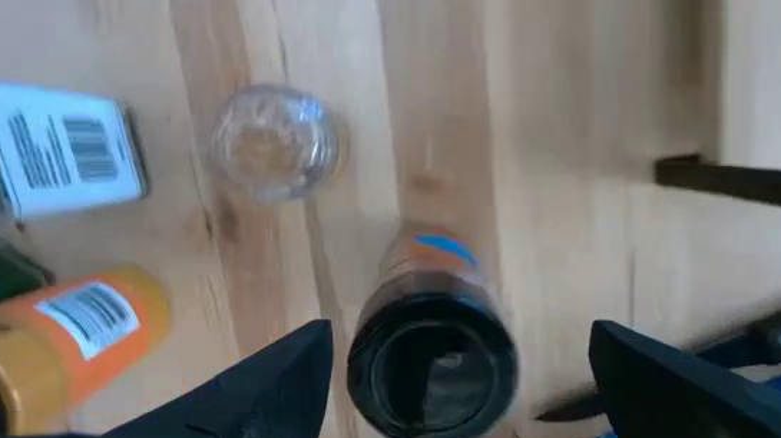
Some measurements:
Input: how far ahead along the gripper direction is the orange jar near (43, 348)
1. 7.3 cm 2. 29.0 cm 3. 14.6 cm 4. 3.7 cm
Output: 4. 3.7 cm
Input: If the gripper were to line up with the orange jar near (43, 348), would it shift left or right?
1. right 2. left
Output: 2. left
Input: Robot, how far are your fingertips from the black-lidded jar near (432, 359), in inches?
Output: 0.4 in
